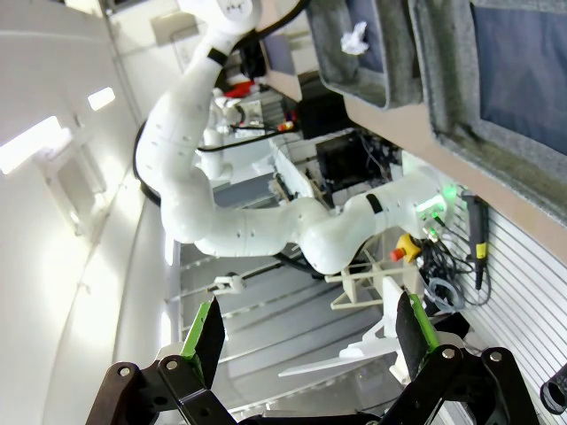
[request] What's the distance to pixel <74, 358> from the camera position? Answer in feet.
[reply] 5 feet.
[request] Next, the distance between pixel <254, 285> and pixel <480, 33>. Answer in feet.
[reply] 14 feet.
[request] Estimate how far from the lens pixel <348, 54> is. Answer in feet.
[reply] 2 feet.
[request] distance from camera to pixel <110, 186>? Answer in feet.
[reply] 10 feet.
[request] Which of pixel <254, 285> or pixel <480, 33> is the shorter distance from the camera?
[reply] Pixel <480, 33>.
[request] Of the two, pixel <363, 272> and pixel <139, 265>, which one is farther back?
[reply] Pixel <139, 265>.
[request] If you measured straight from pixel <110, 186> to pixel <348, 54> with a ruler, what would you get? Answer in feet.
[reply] 10 feet.
